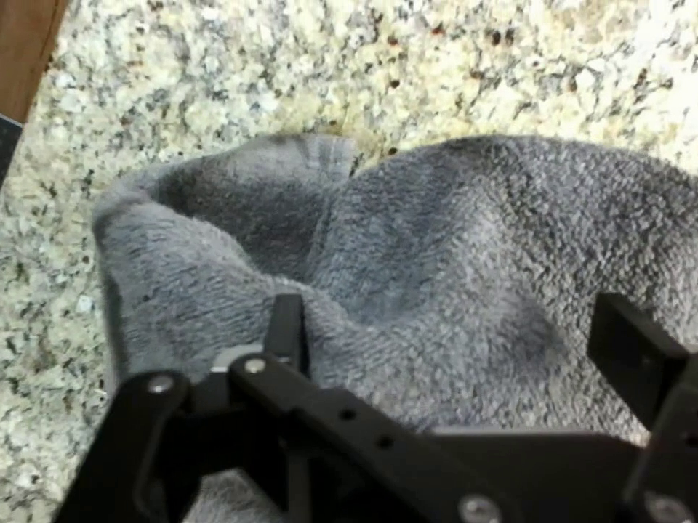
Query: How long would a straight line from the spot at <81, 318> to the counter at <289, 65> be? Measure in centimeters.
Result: Around 18.2 cm.
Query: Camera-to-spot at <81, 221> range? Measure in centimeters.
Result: Around 29.2 cm.
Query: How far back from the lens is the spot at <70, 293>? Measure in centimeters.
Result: Around 30.0 cm.
